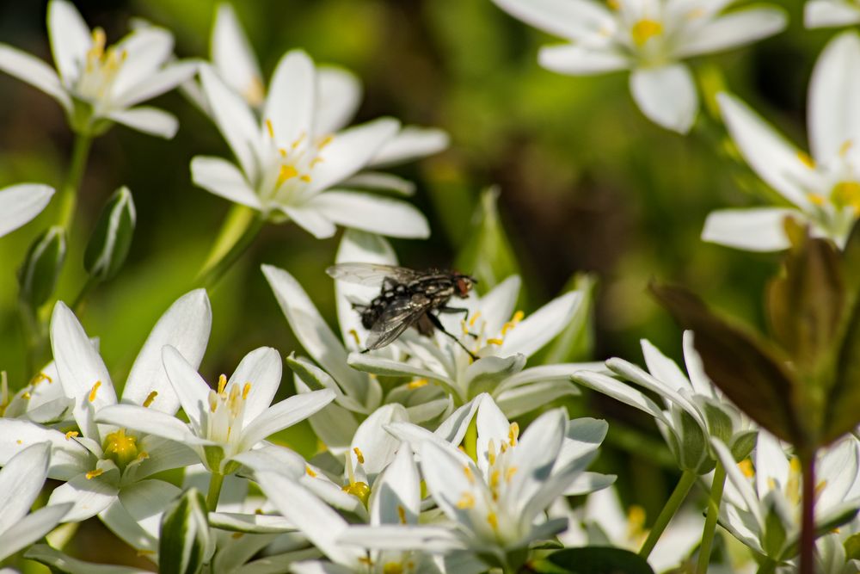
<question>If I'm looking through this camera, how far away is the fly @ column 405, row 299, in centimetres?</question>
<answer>19.1</answer>
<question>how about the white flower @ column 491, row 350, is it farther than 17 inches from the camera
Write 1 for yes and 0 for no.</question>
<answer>0</answer>
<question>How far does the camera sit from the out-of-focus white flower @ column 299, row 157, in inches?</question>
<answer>8.4</answer>
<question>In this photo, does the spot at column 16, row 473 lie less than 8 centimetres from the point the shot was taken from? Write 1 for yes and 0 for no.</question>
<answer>0</answer>
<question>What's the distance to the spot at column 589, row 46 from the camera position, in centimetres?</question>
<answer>24.9</answer>
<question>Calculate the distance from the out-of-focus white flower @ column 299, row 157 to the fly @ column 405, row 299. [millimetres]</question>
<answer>32</answer>
